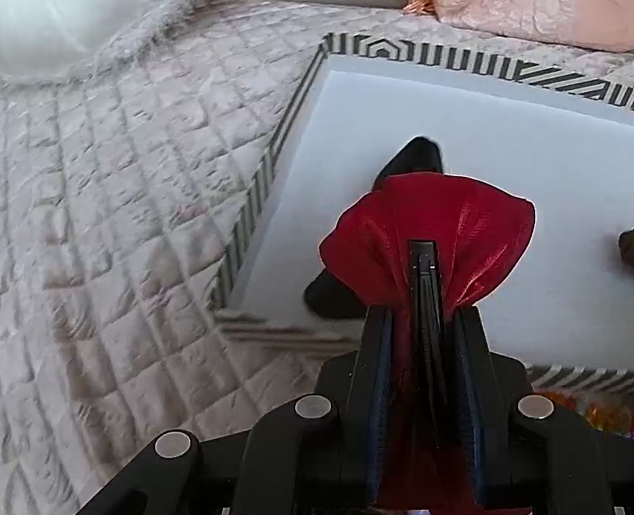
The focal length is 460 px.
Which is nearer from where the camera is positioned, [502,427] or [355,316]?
[502,427]

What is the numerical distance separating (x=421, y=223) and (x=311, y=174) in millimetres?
166

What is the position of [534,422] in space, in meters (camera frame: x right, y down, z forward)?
(0.037, 0.031, 0.072)

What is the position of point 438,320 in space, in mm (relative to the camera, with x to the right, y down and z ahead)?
(30, 16, 111)

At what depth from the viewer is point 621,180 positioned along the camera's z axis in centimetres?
26.5

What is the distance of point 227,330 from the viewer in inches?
8.58

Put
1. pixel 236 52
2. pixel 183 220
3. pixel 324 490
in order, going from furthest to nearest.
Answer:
pixel 236 52, pixel 183 220, pixel 324 490

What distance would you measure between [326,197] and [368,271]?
6.00 inches

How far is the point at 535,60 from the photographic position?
354 millimetres

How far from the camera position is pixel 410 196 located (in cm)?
12.8

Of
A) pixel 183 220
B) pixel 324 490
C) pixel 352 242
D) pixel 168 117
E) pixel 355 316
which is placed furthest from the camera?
pixel 168 117

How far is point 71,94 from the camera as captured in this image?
0.36 metres

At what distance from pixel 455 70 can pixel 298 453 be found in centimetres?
30.8

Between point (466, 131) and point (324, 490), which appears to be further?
point (466, 131)

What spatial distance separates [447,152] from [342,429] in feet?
0.79

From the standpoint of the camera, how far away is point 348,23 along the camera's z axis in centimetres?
40.3

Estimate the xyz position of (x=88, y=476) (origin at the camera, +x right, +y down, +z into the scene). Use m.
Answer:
(-0.119, 0.109, 0.190)

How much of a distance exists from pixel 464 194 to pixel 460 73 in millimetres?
222

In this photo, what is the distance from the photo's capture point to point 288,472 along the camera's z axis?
69 mm

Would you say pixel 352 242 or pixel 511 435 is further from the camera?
pixel 352 242

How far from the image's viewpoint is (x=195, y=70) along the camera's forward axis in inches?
14.11

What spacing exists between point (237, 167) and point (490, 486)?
26.6 centimetres

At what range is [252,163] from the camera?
0.989ft
